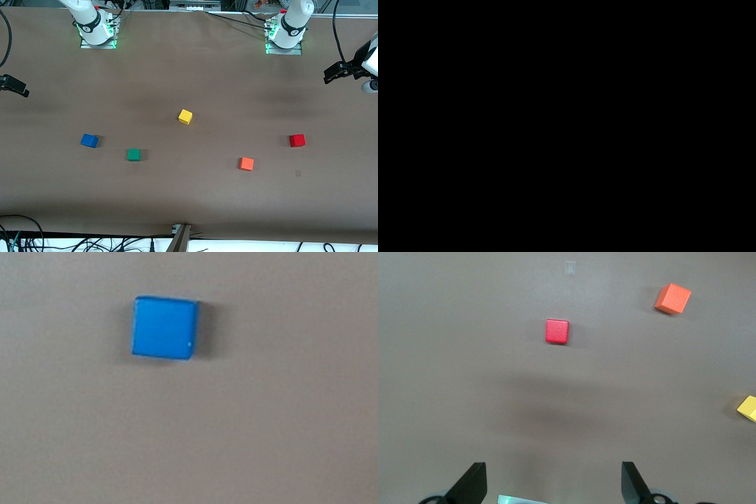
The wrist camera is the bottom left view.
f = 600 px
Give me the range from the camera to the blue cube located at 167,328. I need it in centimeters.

51.1

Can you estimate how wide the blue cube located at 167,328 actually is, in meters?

0.054

